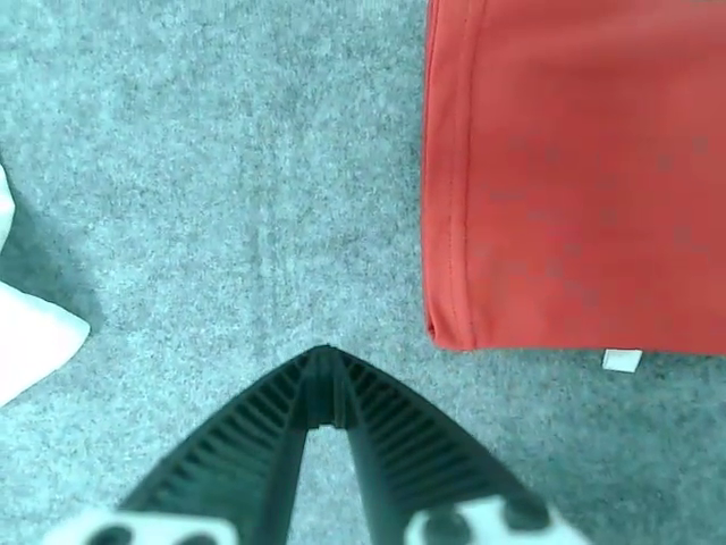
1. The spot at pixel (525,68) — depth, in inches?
I'd say 8.1 in.
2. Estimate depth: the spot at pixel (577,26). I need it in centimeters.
I'd say 20.3 cm.
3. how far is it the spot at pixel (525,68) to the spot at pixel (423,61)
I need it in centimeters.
Around 4.1 cm, point to point.
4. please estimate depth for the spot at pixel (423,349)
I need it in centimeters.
The spot at pixel (423,349) sits about 23.2 cm away.
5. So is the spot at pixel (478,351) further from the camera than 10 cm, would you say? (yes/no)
yes
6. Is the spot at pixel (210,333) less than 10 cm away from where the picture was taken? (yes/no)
no
